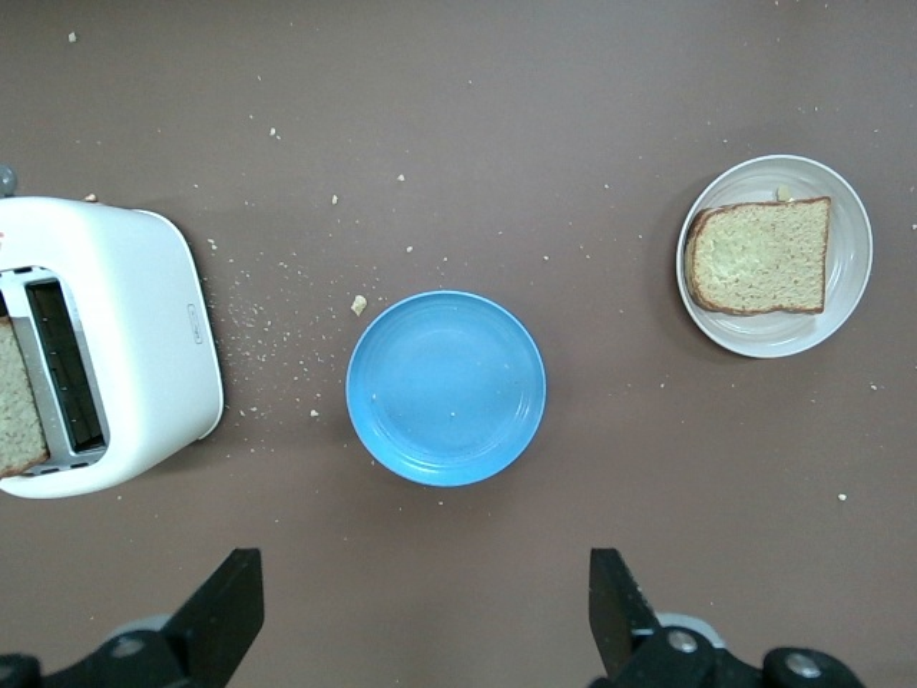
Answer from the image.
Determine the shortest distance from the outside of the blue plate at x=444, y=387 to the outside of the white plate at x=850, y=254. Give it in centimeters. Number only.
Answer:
15.4
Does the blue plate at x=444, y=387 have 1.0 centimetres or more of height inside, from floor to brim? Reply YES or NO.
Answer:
YES
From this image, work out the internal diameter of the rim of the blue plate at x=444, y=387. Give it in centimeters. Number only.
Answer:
18.5
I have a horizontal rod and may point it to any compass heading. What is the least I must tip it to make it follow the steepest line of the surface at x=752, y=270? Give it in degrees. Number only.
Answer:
1
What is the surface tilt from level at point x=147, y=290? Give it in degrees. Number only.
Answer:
90
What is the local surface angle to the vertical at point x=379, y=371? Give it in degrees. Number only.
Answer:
76
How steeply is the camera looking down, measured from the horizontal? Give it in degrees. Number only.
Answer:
83
